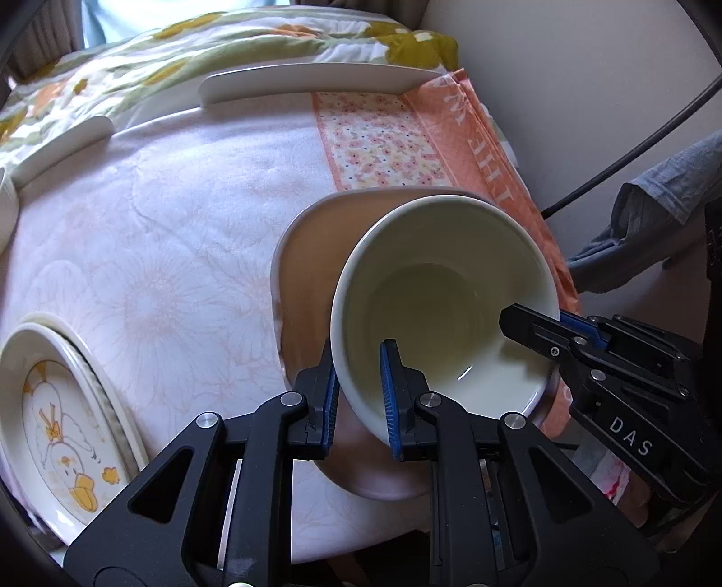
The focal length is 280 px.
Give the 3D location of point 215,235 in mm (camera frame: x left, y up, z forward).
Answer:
(99, 28, 171)

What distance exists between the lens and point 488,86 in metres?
0.67

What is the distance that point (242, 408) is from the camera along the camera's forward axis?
0.458ft

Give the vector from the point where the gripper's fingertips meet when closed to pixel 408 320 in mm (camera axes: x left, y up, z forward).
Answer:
(-26, 11, 17)

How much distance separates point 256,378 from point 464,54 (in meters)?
1.10

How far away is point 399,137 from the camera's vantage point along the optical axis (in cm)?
24.0

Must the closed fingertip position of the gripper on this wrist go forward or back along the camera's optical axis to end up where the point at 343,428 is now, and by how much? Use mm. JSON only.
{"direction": "back", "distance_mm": 28}

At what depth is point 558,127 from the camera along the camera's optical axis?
504 millimetres

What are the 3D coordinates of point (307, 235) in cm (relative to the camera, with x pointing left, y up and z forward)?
(2.3, 1.8, 11.9)

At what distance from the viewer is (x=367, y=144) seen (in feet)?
0.75

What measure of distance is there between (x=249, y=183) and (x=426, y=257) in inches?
5.57

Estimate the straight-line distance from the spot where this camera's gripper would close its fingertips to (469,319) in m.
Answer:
0.07

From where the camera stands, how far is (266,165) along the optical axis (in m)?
0.20

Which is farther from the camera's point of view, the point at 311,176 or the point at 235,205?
the point at 311,176

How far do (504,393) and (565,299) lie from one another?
128mm

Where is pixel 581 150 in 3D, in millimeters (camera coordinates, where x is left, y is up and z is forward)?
(-539, 308, 465)

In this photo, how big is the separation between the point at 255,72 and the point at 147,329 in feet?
0.77

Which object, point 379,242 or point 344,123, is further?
point 344,123

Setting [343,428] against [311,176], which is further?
[311,176]

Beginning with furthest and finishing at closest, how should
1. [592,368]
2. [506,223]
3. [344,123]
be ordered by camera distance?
[344,123]
[506,223]
[592,368]

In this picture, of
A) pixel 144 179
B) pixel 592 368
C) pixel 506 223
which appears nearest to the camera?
pixel 592 368

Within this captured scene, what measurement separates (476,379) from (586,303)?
0.66 m

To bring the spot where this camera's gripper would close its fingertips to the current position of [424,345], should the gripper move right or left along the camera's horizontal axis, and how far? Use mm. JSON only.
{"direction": "right", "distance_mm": 36}

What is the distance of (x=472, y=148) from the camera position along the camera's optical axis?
23.3 centimetres

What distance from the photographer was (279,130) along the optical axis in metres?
0.21

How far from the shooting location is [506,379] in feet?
0.41

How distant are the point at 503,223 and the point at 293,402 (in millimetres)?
116
